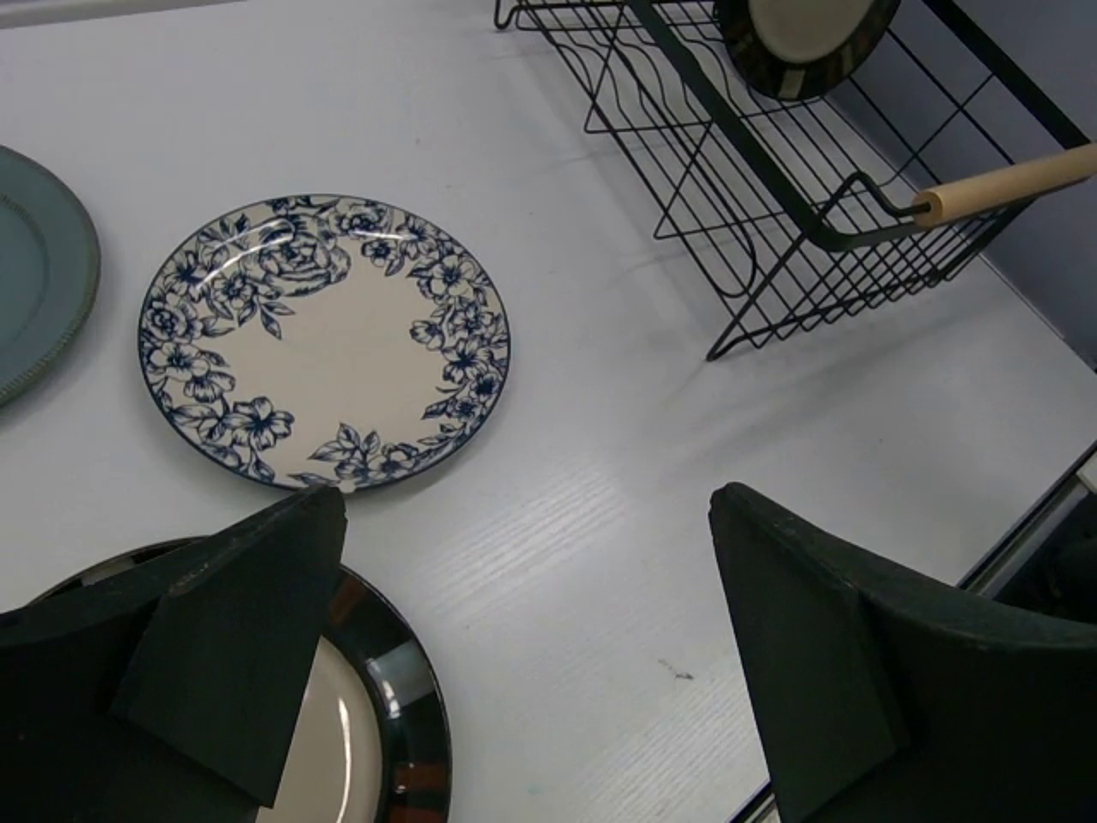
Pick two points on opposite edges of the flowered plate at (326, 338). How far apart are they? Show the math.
Physical span ≈ 21.2 cm
Edges: (139, 331), (507, 353)
Apparent span = √((507 − 139)² + (353 − 331)²) = 369 px
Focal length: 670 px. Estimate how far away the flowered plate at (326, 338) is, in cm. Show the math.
Distance = focal length × physical span ÷ apparent span = 670 × 21.2 ÷ 369 = 38.5 cm
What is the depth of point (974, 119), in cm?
67.1
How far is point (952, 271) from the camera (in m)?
0.62
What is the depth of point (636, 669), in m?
0.38
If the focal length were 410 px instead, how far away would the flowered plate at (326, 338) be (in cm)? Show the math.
Distance = focal length × physical span ÷ apparent span = 410 × 21.2 ÷ 369 = 23.6 cm
